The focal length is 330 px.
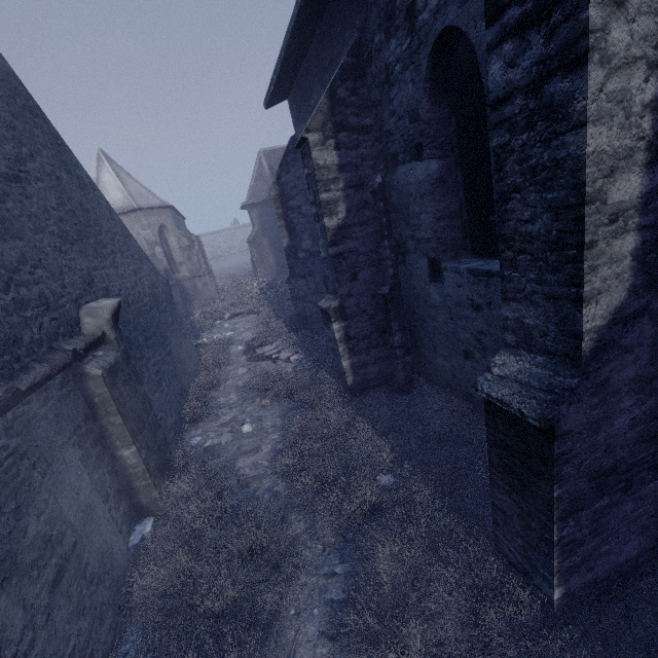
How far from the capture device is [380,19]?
179 inches

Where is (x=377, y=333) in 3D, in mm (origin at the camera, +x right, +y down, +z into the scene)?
(951, 90, 6406)

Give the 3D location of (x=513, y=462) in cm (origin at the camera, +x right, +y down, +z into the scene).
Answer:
(141, 102, 251)

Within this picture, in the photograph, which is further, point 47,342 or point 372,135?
point 372,135

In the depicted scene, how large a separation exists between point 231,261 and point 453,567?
80.7m

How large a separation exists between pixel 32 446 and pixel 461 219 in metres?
5.69

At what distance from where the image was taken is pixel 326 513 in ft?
13.9

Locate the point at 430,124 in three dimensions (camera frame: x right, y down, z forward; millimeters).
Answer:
(1347, -2714, 4375)

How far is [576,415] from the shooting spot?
6.91ft

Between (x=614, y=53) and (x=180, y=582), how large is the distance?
5.45 m

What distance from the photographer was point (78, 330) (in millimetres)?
4660

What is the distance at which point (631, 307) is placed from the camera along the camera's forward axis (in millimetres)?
2045

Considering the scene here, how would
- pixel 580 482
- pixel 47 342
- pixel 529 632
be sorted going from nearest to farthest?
pixel 580 482
pixel 529 632
pixel 47 342

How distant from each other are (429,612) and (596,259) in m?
2.98

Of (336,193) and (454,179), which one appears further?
(336,193)

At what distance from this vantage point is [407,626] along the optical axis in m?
2.78

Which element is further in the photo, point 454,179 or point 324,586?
point 454,179

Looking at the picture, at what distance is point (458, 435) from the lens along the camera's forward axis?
15.6 feet

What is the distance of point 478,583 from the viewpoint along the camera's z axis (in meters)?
2.78

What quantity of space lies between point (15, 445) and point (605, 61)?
4888mm

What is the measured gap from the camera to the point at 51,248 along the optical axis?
15.1 feet

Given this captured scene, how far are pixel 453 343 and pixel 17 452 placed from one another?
5.32 meters

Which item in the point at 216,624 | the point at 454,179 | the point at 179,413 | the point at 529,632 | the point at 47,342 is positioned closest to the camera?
the point at 529,632
